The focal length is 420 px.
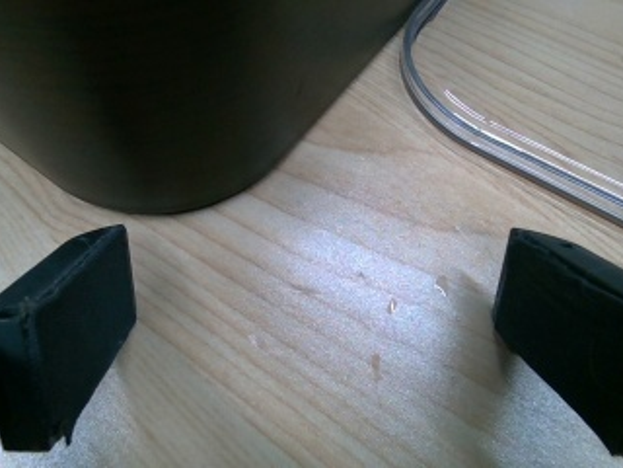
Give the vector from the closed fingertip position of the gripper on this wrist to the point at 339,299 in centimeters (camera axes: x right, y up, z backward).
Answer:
(0.7, -0.9, 1.0)

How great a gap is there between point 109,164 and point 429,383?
0.277 ft

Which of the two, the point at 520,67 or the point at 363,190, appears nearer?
the point at 363,190

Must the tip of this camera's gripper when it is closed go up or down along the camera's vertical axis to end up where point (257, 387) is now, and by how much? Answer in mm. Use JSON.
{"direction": "down", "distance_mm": 27}

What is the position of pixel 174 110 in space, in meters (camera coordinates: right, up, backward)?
(-0.026, 0.023, -0.077)

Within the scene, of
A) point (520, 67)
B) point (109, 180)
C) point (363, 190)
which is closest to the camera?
point (109, 180)

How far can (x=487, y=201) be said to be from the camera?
0.118 meters

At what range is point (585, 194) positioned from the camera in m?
0.120

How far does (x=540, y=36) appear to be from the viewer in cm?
14.9

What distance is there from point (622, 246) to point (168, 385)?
0.387 ft

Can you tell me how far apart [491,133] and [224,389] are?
10.3cm

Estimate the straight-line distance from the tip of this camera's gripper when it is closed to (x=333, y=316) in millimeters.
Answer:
19

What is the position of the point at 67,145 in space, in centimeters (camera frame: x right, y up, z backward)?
(-5.1, 1.8, -8.4)

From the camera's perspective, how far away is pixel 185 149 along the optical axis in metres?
0.087

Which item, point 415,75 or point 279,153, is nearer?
point 279,153

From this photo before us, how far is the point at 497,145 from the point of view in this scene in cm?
12.7

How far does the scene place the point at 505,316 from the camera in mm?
87

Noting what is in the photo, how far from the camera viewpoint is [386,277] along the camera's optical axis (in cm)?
10.6

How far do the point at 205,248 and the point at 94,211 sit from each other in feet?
0.107

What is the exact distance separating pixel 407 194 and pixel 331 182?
2.1 cm

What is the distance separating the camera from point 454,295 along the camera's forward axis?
105mm

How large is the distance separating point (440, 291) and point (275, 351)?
43 mm

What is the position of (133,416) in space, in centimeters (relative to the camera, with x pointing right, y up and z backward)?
(-3.8, -3.9, -8.7)

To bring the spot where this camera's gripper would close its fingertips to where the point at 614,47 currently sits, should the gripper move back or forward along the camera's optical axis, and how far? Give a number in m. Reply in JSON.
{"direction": "forward", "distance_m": 0.036}

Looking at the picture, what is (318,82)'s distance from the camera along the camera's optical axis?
0.107 metres

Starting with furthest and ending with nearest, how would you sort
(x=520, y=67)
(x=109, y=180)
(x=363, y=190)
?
(x=520, y=67) > (x=363, y=190) > (x=109, y=180)

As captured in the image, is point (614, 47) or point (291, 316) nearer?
point (291, 316)
